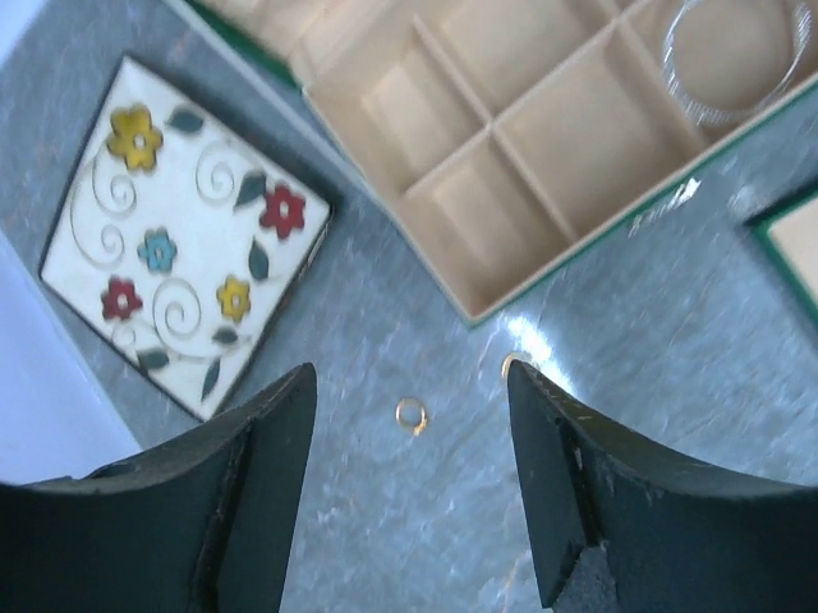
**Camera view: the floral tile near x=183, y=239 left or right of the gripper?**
I'd say left.

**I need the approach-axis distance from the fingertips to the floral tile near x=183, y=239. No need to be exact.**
About 21 centimeters along the axis.

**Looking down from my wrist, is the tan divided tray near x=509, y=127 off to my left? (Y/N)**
N

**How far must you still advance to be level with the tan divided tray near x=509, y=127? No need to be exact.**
Something like 19 centimeters.

